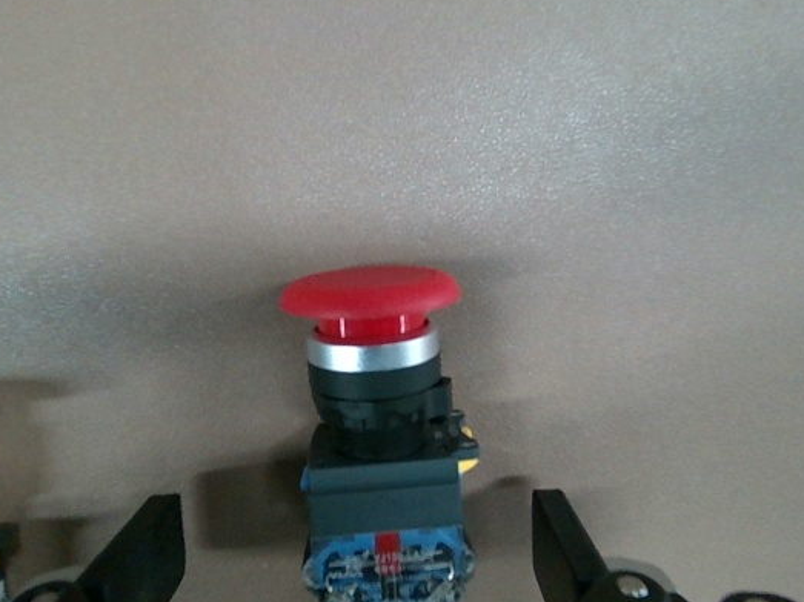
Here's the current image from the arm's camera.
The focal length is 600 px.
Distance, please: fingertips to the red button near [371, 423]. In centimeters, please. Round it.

5 cm

